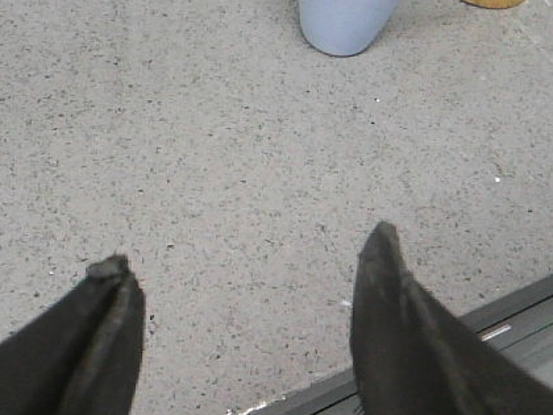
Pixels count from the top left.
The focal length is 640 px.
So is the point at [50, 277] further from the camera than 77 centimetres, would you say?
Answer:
no
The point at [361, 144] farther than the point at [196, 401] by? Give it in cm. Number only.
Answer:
9.5
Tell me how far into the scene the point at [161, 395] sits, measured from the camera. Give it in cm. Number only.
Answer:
32.2
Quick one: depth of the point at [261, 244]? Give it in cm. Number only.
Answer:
37.1
